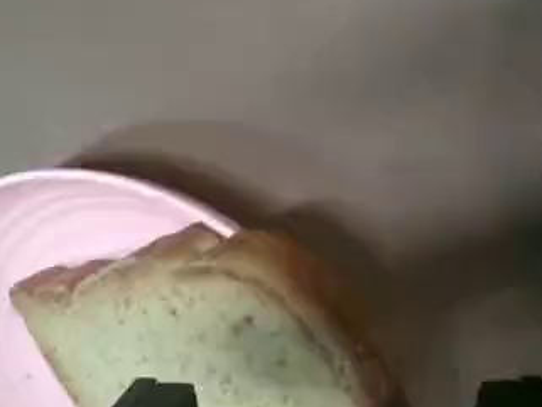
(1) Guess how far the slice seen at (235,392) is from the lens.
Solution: Its depth is about 20.5 cm.
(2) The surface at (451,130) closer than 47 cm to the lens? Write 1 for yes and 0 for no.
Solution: 1
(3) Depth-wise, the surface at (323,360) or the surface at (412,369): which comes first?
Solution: Pretty sure it's the surface at (323,360).
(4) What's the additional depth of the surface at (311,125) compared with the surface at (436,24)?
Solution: The surface at (311,125) sits 2.8 cm further back.
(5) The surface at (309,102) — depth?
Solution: The camera is 21.0 cm from the surface at (309,102).
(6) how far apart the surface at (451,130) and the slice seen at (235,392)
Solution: My estimate is 10.3 cm.
